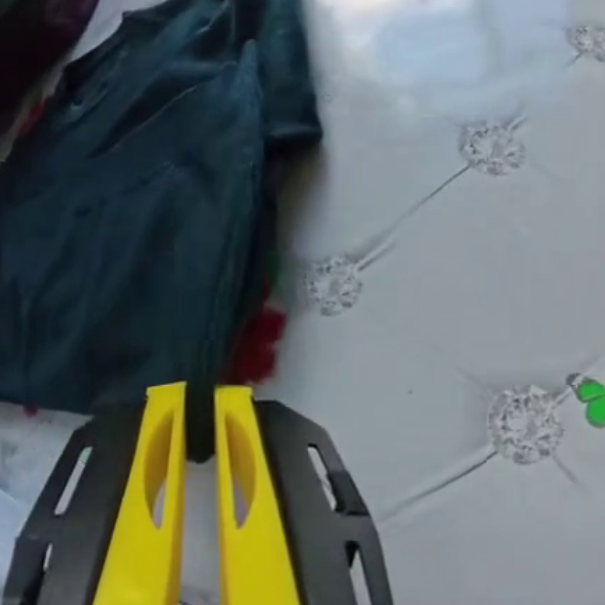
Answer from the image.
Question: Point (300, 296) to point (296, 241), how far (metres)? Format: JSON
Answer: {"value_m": 0.042}

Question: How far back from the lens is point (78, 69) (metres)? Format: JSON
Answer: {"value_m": 0.543}

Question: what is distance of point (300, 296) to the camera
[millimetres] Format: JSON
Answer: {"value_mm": 283}

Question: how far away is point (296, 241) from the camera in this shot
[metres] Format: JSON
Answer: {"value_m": 0.296}

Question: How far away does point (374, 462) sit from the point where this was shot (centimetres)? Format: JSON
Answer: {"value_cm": 23.1}

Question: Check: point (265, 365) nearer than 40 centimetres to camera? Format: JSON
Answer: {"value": true}

